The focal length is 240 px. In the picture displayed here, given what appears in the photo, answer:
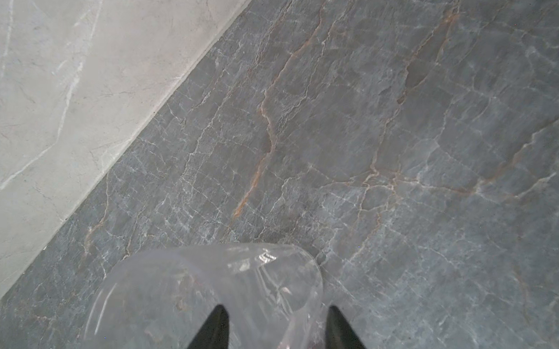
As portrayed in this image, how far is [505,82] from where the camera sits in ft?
0.557

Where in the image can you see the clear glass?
(171, 290)

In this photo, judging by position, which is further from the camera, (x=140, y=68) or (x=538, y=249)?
(x=140, y=68)

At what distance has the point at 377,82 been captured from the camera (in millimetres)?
203

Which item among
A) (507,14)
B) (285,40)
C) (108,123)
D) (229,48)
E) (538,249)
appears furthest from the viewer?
(108,123)

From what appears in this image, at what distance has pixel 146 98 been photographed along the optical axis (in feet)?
0.990

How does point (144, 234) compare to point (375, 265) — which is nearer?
point (375, 265)

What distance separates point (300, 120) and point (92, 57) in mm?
218

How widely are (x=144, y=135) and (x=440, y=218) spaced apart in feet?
1.070

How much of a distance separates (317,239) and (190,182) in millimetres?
150

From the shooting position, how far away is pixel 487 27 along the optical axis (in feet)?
0.585

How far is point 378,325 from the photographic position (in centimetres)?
17.7

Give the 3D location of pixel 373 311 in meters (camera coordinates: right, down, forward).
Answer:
(0.071, 0.097, 0.180)

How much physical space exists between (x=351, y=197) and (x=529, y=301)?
121 mm

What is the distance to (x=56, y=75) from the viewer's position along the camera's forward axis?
23.4 cm

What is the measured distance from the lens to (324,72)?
22.3 cm

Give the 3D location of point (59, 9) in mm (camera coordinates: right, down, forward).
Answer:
(-187, -132, 203)

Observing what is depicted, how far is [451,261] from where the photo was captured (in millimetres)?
166
